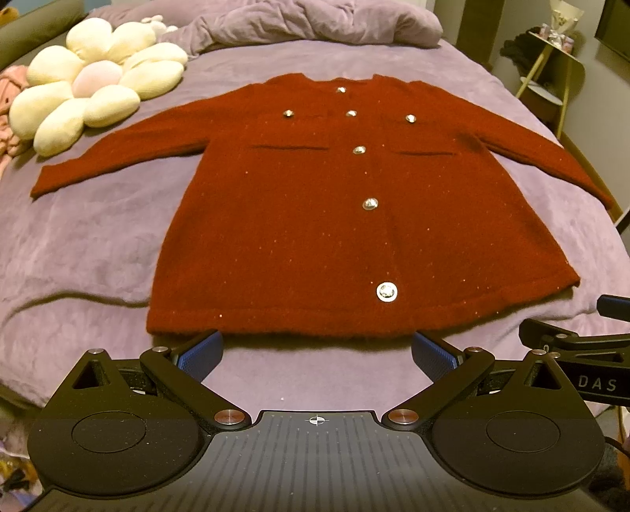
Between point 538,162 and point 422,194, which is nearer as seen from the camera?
point 422,194

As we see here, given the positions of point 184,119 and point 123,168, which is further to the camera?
point 184,119

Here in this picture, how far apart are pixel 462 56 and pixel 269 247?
1156 mm

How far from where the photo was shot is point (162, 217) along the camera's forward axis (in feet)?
1.130

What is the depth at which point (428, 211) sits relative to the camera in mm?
334

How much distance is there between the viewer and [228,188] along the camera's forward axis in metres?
0.334

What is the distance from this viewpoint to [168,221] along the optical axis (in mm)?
341

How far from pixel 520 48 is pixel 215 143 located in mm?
2497

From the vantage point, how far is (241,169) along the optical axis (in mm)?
357

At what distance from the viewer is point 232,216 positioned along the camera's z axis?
1.025 ft

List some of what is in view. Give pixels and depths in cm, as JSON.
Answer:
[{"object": "coat", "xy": [335, 221], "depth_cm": 31.6}, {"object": "bed", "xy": [99, 244], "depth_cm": 31.1}]

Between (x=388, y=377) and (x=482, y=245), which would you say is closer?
(x=388, y=377)

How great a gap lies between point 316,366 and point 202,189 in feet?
0.777

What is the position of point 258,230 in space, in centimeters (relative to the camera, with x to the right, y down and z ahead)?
(-6.0, -3.2, 30.3)

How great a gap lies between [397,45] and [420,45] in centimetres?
10.0

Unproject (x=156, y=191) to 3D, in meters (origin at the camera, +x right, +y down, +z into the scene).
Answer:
(-0.230, -0.101, 0.374)

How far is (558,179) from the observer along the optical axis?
41.6 cm

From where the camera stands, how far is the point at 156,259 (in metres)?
0.308
